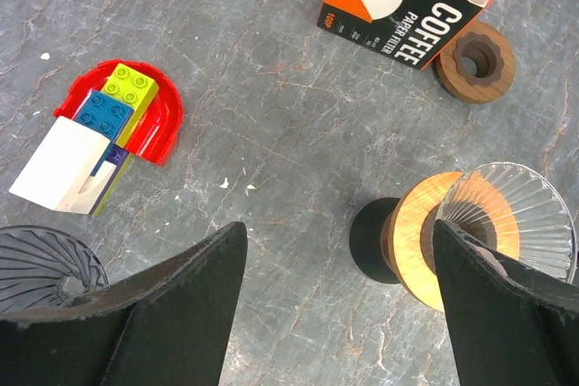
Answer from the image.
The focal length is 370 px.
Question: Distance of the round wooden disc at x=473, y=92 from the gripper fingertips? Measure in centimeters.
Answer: It's 33.4 centimeters.

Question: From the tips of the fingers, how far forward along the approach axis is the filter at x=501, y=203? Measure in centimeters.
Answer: About 6.9 centimeters along the axis.

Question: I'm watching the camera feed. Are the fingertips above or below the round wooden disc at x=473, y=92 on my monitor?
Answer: The fingertips appear below the round wooden disc at x=473, y=92 in the shot.

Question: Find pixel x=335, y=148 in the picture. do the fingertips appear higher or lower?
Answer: In the picture, the fingertips appear lower than pixel x=335, y=148.

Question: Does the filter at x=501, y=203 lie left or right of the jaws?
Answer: Right, as far as I can tell.

